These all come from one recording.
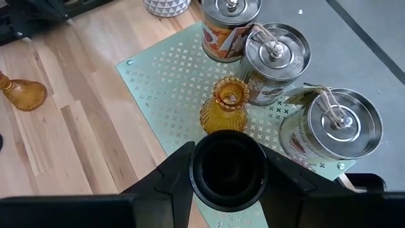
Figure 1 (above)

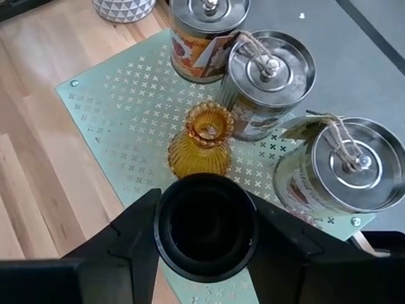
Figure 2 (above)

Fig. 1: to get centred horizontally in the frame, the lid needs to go left.
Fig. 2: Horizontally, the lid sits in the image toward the right.
